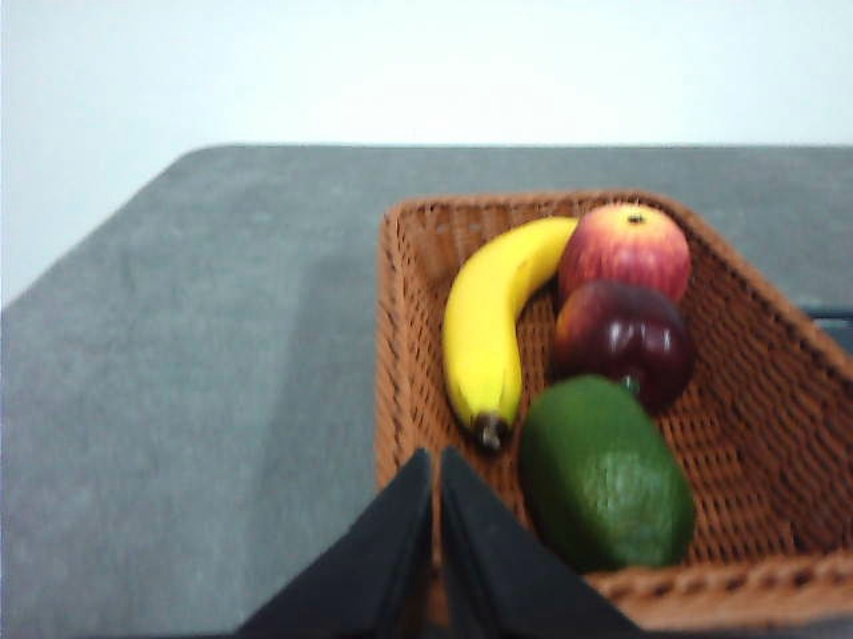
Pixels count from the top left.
If the two were slid sideways, each keeping its distance from the camera, until they overlapped in the picture, which of the banana or the avocado would be on top? The avocado
Coming at the avocado from the side nearest the gripper: is that from the left or right in the image? Left
Using a depth slice that isolates whichever of the avocado and the banana is nearer, would the slice contain the banana? No
